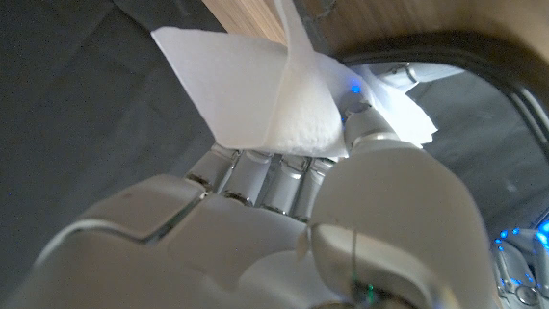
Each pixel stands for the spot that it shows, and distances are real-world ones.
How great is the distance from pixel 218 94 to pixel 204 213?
5.8 cm

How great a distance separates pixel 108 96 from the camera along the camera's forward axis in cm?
37.1

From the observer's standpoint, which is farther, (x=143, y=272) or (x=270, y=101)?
(x=270, y=101)

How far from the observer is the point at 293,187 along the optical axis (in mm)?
106

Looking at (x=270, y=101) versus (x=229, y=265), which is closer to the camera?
(x=229, y=265)

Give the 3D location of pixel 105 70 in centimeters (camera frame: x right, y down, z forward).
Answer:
(-27.0, -12.4, 36.4)

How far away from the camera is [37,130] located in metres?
0.366

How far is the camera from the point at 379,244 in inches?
1.72

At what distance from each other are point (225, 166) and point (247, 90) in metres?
0.035

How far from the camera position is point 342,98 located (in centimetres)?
10.5

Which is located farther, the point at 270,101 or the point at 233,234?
the point at 270,101

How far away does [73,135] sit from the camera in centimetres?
37.4

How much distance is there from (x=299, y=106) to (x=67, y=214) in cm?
48.8

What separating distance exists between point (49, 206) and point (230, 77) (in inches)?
18.61

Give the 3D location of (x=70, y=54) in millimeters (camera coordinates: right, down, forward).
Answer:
(-314, -143, 354)

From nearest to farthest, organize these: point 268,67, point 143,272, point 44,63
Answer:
point 143,272, point 268,67, point 44,63

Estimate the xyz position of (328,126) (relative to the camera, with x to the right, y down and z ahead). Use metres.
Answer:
(0.025, -0.012, 0.097)

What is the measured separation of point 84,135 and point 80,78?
0.084 meters

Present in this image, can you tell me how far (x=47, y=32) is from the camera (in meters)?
0.345

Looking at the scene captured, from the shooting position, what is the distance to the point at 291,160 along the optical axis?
111 mm

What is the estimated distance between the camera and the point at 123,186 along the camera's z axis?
1.309 ft

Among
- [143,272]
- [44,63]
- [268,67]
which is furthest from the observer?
[44,63]
